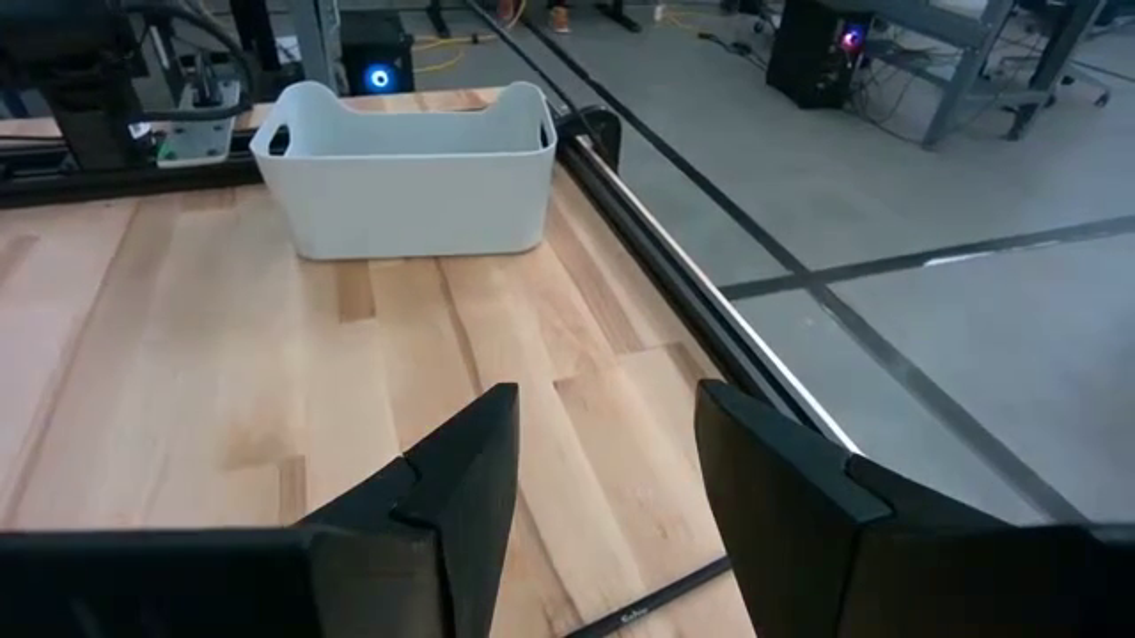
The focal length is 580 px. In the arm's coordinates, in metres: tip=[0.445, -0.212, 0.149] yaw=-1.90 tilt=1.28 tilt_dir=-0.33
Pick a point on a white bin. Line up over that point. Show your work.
White bin: pixel (403, 162)
Spot straight below the gripper: below the picture
Error right in the picture ≈ -0.113 m
Error up in the picture ≈ 0.269 m
Picture right, in the arm's axes = (cos(yaw), sin(yaw)) = (cos(-1.90), sin(-1.90)) = (-0.323, -0.946)
Picture up, in the arm's axes = (-sin(yaw), cos(yaw)) = (0.946, -0.323)
Move = error right × picture right + error up × picture up = -0.113 × (-0.323, -0.946) + 0.269 × (0.946, -0.323) = (0.291, 0.020) m
Goal = tip + move = (0.445, -0.212) + (0.291, 0.020) = (0.736, -0.192) m
Length of the move = √(0.291² + 0.020²) = 0.292 m
Lined up to begin with (within 0.02 m)? 0.292 ≥ 0.02, so no
